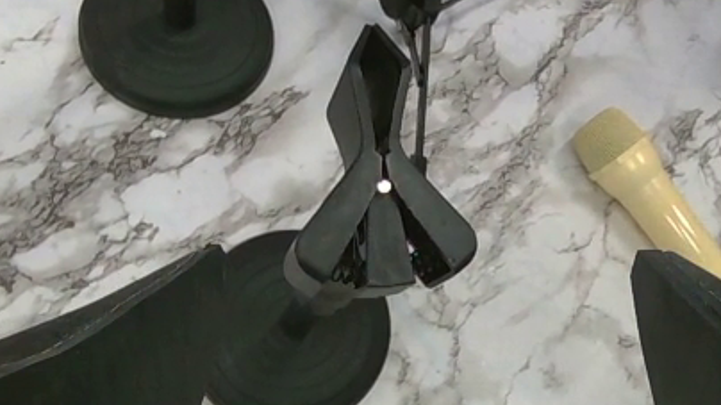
**Determine whether the microphone at (x=616, y=154) is down or up from the short stand at (x=177, y=31) in the image.**
down

**Is the gripper located left or right of the microphone at (x=616, y=154) in the camera view?**
left

**Hey, the gripper's getting a bit close to the short stand at (x=177, y=31) — which way should it scoot sideways to line up?**
left

